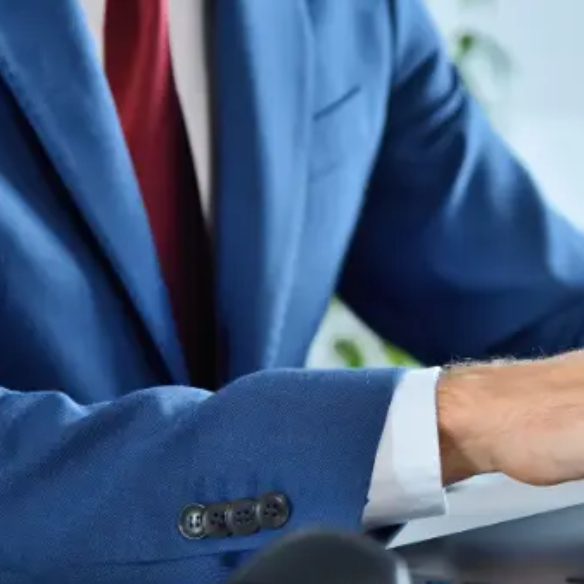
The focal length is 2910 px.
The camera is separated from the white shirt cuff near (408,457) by 1.23 m.
